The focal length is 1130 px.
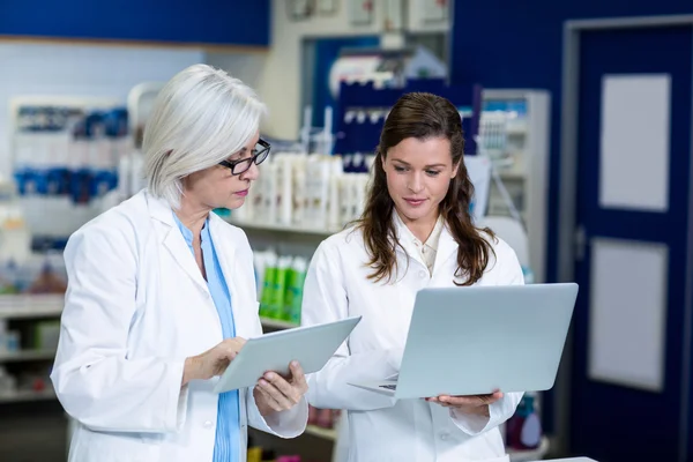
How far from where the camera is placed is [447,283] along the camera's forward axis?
2734 mm

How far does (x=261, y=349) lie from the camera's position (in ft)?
7.21

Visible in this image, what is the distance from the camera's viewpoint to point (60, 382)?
7.65 feet

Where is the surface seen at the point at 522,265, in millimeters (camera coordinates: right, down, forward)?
(743, 144, 4785)

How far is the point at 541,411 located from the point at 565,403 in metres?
0.17

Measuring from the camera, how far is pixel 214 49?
8758 mm

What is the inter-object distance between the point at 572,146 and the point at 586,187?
10.0 inches

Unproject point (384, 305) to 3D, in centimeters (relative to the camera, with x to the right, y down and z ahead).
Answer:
(9, 18, 270)

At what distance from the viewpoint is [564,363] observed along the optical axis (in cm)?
658

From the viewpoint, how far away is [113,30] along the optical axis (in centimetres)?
820

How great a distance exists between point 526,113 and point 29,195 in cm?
368

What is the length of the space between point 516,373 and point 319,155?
2.71 meters

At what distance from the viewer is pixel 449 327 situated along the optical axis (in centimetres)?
237

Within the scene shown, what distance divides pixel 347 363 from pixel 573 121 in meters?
4.21

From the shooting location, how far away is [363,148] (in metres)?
4.66

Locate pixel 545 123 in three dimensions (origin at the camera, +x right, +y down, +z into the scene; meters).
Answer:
(1.15, -0.62, 6.54)

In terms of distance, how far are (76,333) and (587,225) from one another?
468cm

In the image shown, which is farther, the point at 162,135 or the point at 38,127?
the point at 38,127

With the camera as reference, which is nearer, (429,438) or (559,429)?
(429,438)

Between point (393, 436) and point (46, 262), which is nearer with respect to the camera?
point (393, 436)

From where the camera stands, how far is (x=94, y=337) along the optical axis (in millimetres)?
2316

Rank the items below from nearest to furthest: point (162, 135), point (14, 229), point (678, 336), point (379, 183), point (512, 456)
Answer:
point (162, 135) < point (379, 183) < point (512, 456) < point (678, 336) < point (14, 229)

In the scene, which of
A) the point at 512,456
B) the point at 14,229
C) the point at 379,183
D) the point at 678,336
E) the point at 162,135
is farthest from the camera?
the point at 14,229
